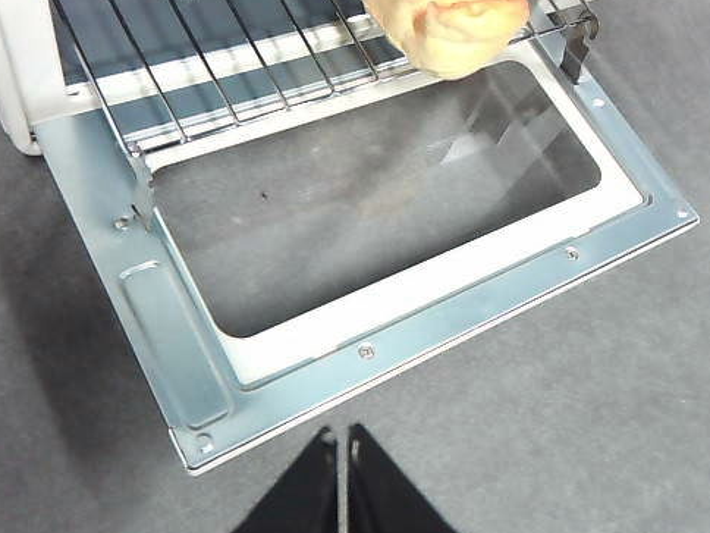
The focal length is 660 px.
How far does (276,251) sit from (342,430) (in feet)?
0.752

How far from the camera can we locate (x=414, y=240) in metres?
0.359

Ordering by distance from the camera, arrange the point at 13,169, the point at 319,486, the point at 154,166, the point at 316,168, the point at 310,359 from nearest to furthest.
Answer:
the point at 319,486 → the point at 310,359 → the point at 154,166 → the point at 13,169 → the point at 316,168

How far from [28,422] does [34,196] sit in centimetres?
10.8

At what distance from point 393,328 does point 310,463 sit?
0.615 ft

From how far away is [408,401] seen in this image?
1.047ft

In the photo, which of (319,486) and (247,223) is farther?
(247,223)

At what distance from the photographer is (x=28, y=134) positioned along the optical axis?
28.4cm

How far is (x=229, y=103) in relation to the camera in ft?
1.012

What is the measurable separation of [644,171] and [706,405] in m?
0.131

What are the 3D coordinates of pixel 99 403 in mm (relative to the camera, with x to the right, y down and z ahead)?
(-110, 58, 283)

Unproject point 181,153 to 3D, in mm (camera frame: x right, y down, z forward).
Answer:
(-79, -51, 302)

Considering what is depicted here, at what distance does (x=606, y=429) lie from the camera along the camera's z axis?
1.116 ft

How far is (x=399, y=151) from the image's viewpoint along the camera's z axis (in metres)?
0.383

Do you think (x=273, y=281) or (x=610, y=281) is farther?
(x=610, y=281)

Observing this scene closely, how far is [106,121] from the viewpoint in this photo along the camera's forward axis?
294 millimetres

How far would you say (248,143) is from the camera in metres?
0.360

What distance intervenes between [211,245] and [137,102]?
0.244 ft

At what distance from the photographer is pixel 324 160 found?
36.7 centimetres

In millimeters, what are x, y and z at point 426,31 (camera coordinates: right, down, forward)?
(30, -99, 284)

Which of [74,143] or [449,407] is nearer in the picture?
[74,143]

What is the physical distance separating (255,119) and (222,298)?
8.6 centimetres

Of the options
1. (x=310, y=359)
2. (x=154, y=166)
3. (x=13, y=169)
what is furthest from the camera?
(x=13, y=169)
